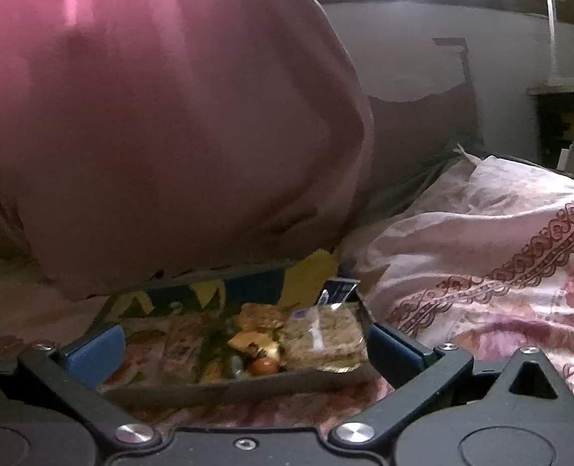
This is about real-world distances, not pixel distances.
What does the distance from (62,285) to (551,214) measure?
78.4cm

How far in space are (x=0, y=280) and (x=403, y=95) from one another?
38.27 inches

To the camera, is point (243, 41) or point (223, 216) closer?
point (243, 41)

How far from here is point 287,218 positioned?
2.334ft

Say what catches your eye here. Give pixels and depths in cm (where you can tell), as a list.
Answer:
- shallow cardboard box (221, 388): 33.7 cm
- clear-wrapped cereal bar (325, 333)
- pink garment (151, 99): 63.4 cm
- bunched quilt (508, 250): 41.7 cm

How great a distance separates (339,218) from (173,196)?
0.319 m

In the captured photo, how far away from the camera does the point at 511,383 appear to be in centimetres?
6.9

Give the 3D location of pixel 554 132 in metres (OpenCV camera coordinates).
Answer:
(0.717, -0.261, 0.789)

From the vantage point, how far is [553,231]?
377 mm

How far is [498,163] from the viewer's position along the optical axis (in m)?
0.542

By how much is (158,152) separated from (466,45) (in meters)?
0.766

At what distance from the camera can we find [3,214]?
620 millimetres

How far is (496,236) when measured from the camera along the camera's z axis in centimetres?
42.7

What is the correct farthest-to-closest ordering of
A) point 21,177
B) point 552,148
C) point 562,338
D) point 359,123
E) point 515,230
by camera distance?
1. point 552,148
2. point 21,177
3. point 359,123
4. point 515,230
5. point 562,338

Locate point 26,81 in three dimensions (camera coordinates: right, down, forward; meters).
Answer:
(-0.546, -0.330, 0.615)

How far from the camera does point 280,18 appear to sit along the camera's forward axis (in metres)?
0.563

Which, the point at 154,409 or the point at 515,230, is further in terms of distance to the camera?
the point at 515,230

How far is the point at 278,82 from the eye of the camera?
0.631 m
